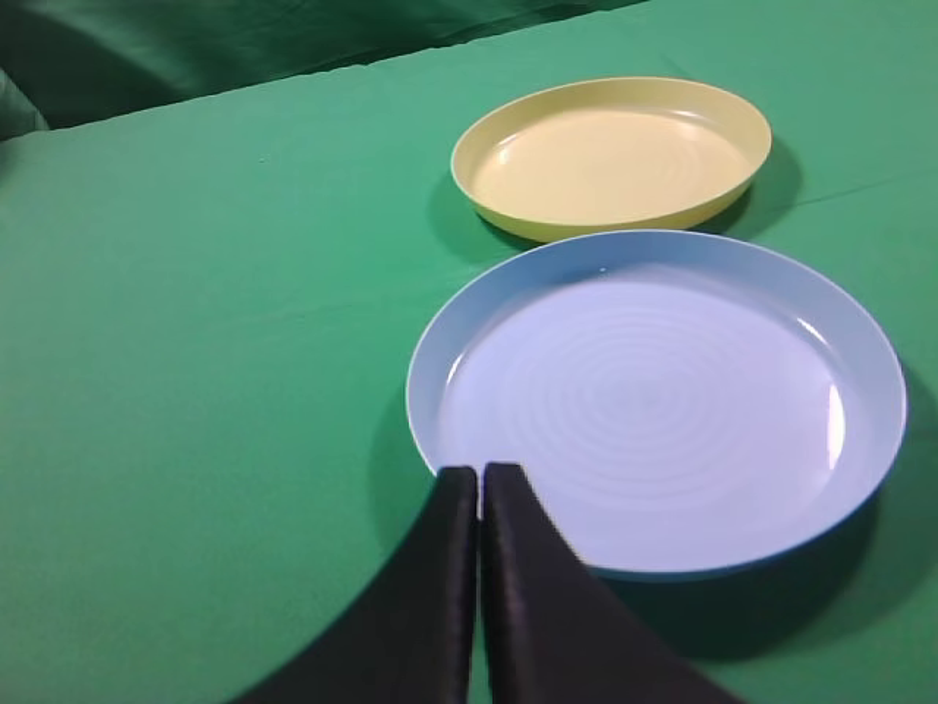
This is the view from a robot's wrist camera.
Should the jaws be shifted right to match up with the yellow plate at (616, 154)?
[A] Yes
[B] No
A
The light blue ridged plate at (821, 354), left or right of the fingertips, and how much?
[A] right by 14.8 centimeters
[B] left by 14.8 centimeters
A
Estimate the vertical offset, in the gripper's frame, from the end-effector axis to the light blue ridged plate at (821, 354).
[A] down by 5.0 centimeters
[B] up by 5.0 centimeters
A
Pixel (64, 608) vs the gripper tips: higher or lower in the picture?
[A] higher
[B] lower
B
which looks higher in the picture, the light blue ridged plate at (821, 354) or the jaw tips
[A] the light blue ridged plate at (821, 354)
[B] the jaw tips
A
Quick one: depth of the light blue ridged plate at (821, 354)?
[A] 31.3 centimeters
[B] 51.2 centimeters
A
